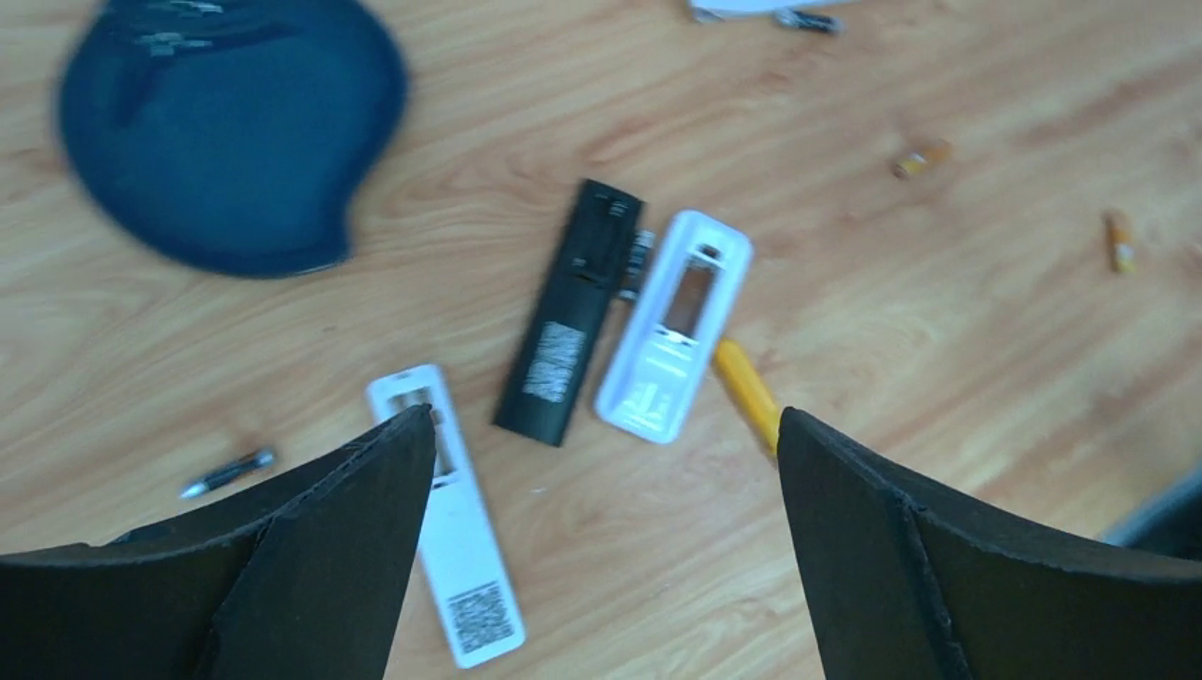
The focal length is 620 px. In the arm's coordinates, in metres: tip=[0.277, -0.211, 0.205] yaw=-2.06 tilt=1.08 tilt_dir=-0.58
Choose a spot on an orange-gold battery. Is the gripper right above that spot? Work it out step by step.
Orange-gold battery: at (929, 155)
Spot straight below the gripper: (549, 439)
Gap right in the picture ≈ 0.246 m
Gap up in the picture ≈ 0.192 m
Picture right, in the arm's axes = (cos(yaw), sin(yaw)) = (cos(-2.06), sin(-2.06)) = (-0.470, -0.883)
Picture up, in the arm's axes = (-sin(yaw), cos(yaw)) = (0.883, -0.470)
Move = gap right · picture right + gap up · picture up = 0.246 · (-0.470, -0.883) + 0.192 · (0.883, -0.470) = (0.054, -0.307) m
New position = tip + move = (0.277, -0.211) + (0.054, -0.307) = (0.331, -0.518) m
Distance to move = √(0.054² + (-0.307)²) = 0.312 m
Lined up (within 0.02 m)? 0.312 ≥ 0.02, so no
